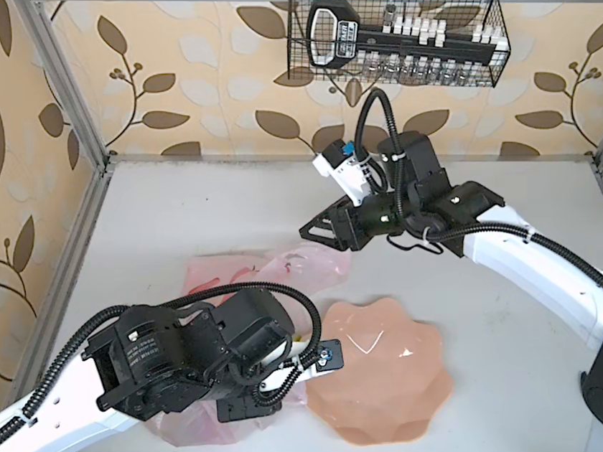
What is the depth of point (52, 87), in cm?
107.7
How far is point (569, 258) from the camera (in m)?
0.528
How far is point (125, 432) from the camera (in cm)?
42.8
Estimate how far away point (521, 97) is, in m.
1.129
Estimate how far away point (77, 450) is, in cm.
41.7
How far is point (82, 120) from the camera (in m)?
1.163
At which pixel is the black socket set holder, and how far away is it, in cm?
(337, 37), 85.7 cm
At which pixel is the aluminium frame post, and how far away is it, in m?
(49, 34), 1.006 m
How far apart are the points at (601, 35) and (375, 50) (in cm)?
47.9
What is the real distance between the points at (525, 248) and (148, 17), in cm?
80.2
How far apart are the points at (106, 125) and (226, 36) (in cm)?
38.1
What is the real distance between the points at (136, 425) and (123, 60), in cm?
83.9
